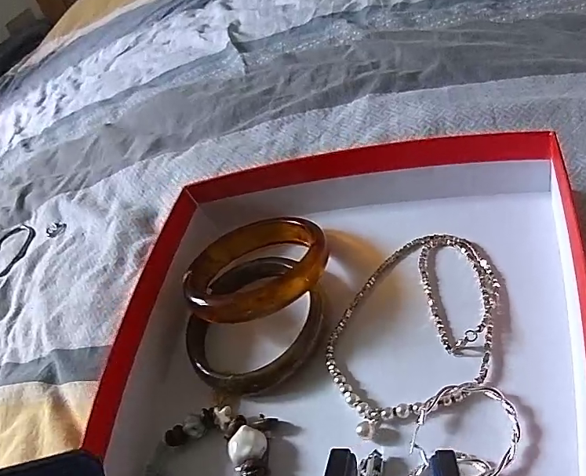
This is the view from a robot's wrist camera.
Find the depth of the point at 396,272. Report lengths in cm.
22.4cm

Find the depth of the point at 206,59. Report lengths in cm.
56.9cm

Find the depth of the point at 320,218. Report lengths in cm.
26.7cm

